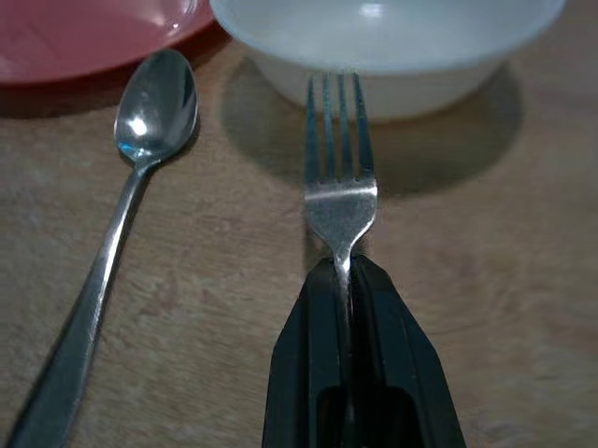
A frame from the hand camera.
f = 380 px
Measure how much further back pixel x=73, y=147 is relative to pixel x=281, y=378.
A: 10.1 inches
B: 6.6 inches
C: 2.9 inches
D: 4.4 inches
D: 4.4 inches
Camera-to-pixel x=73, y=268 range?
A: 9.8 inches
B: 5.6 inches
B: 5.6 inches
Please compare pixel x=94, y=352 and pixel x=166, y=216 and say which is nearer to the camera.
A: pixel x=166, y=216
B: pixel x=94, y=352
B: pixel x=94, y=352
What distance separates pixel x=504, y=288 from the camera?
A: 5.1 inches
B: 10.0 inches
A: 5.1 inches
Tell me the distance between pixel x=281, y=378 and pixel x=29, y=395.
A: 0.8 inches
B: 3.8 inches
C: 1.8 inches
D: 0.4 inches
B: 3.8 inches
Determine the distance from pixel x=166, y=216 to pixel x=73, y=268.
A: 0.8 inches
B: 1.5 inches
B: 1.5 inches
